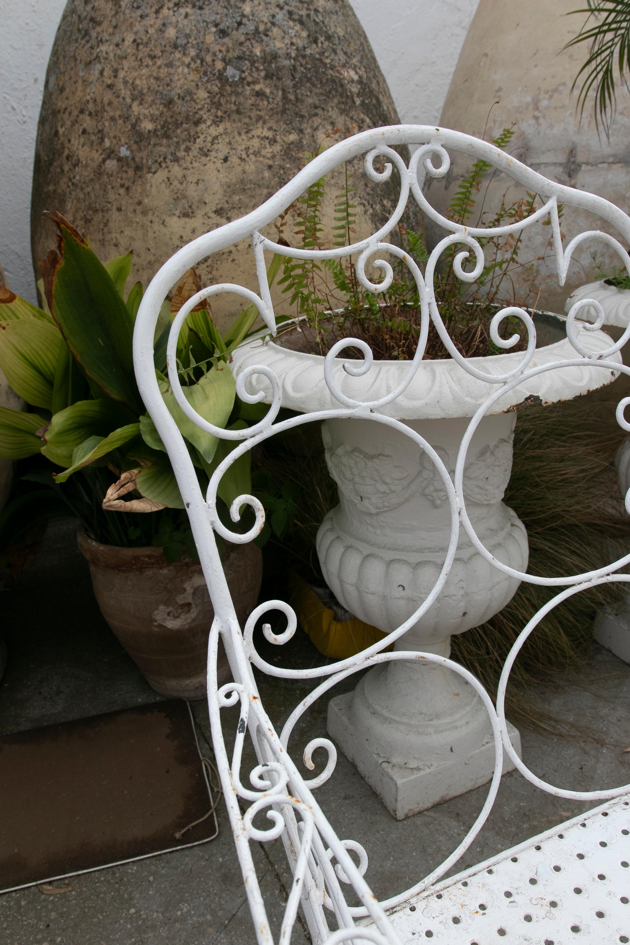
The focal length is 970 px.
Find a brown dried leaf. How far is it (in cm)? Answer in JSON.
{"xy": [122, 490], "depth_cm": 142.3}
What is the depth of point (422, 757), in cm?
151.6
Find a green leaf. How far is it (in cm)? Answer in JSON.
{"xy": [95, 318], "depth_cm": 144.1}
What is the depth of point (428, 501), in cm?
138.9
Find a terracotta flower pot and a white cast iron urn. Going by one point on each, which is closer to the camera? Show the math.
Terracotta flower pot: at (168, 609), depth ≈ 164.2 cm
White cast iron urn: at (410, 549), depth ≈ 142.6 cm
Depths: 142.6 < 164.2
Closer: white cast iron urn
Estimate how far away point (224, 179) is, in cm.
181.0
